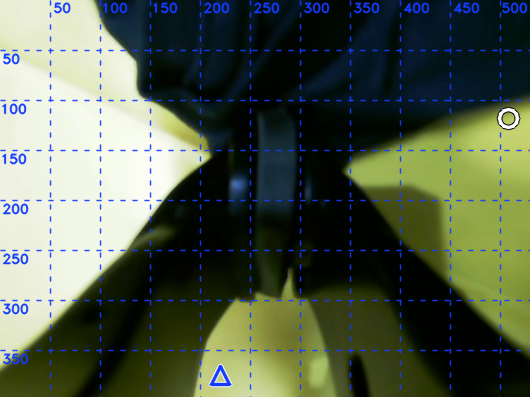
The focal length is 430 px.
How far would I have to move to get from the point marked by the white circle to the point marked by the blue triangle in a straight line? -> roughly 10.7 centimeters
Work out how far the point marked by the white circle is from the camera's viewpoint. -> It's 11.3 centimeters away.
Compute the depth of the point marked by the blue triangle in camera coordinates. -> Approximately 12.7 centimeters.
